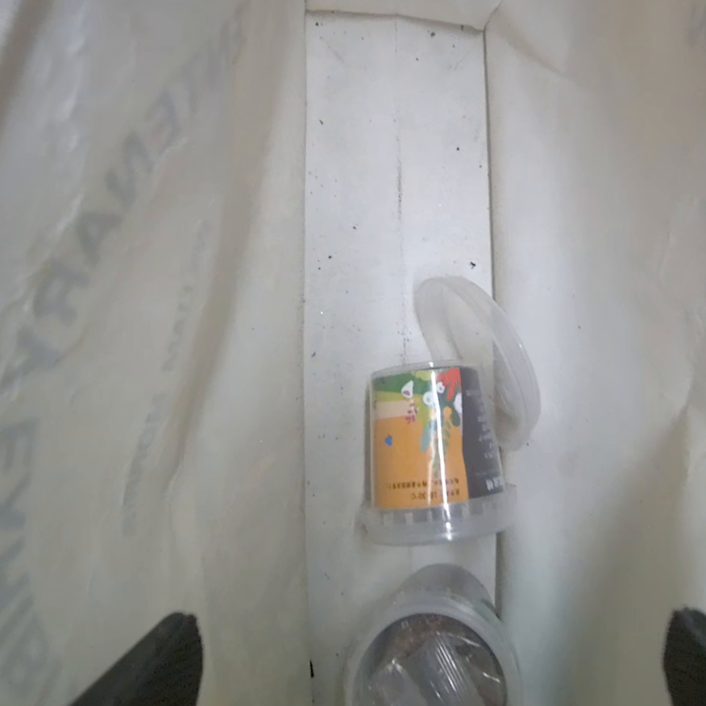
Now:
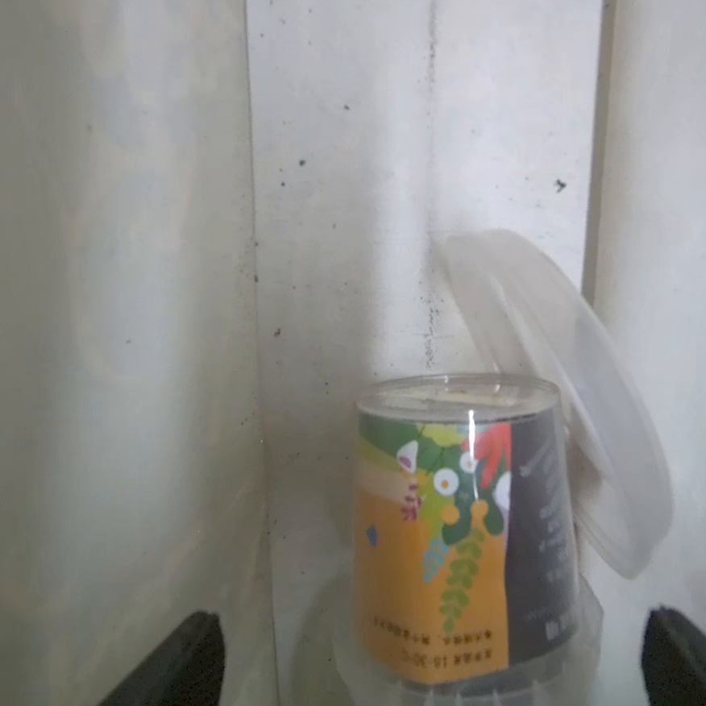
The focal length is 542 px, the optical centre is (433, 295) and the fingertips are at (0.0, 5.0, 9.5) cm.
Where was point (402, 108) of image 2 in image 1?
[384, 227]
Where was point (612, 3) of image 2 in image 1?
[491, 174]
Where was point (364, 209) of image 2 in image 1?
[364, 282]
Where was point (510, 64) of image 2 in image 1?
[441, 203]
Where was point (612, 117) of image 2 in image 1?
[496, 228]
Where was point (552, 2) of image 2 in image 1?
[460, 173]
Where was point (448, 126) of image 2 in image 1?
[410, 235]
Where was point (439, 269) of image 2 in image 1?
[410, 312]
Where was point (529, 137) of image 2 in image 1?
[453, 240]
